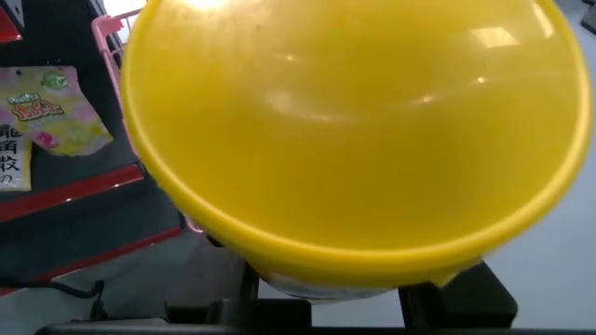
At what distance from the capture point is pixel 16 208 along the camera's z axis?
630mm

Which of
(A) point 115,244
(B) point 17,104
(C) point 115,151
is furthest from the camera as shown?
(A) point 115,244

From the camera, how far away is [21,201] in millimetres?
628

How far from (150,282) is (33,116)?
70.8 cm

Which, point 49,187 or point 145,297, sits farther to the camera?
point 145,297

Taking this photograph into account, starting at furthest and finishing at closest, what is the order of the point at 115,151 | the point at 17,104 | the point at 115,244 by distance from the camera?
the point at 115,244
the point at 115,151
the point at 17,104

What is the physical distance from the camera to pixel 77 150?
0.648m

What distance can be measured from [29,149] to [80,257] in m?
0.461

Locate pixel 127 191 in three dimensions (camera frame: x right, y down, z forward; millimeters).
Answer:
(-566, 76, 1036)

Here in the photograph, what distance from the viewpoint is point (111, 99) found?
0.691 metres

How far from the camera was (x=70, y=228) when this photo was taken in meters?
0.971

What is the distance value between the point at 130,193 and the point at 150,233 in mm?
153

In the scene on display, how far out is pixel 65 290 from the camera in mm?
1008

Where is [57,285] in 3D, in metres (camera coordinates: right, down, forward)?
(-0.773, 0.380, 1.002)

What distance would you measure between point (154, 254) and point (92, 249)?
0.640 ft

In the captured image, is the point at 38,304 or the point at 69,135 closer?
the point at 69,135

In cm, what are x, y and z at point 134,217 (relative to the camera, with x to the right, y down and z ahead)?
(-53.1, 16.1, 101.7)

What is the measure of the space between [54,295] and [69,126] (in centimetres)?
72.5

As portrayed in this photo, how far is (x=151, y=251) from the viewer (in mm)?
1101

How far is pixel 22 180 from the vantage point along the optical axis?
619mm

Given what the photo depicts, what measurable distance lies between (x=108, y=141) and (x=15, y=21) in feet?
1.317

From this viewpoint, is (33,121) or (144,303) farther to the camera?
(144,303)

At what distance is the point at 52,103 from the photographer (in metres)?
0.549
